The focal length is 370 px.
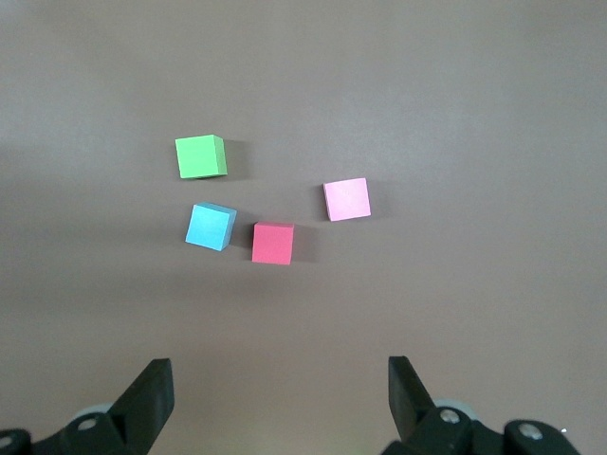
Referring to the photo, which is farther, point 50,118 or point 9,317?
point 9,317

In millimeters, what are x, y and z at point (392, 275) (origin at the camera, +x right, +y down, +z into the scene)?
(150, 80, 637)

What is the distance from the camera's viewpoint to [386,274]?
2.091ft

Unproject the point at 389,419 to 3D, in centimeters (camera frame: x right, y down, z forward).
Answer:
(15.4, 35.2, 67.3)

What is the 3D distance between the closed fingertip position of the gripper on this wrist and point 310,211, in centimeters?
47.1

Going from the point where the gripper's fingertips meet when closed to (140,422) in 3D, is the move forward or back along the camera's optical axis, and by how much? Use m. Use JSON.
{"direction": "back", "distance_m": 0.044}

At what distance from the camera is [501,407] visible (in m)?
0.666

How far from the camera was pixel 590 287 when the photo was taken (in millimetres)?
632

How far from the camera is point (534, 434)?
9.3cm

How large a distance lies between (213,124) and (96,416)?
561 millimetres

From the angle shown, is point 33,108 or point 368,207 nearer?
point 368,207

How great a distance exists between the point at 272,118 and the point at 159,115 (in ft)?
0.620

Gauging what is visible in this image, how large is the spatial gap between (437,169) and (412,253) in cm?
14.8

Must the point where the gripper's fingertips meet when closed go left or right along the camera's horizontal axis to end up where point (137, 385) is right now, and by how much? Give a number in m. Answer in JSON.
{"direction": "left", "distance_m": 0.047}

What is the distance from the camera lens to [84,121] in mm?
613

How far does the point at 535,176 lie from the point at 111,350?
2.637 feet

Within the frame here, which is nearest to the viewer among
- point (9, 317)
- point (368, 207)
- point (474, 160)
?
point (368, 207)

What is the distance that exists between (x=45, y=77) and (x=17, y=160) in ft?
0.491

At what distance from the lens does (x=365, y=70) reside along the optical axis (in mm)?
593

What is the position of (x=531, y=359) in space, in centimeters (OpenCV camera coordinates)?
(40.5, 23.5, 65.2)

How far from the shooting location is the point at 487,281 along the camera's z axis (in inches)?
24.99

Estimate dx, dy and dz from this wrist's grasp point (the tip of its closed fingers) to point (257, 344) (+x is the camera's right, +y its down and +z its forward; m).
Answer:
(-0.076, 0.148, 0.495)

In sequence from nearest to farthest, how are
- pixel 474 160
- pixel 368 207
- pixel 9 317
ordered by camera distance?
pixel 368 207
pixel 474 160
pixel 9 317

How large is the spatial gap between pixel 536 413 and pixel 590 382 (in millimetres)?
110

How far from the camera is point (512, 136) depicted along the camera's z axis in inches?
23.69

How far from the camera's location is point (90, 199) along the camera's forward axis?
2.067ft

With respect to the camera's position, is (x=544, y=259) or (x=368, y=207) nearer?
(x=368, y=207)
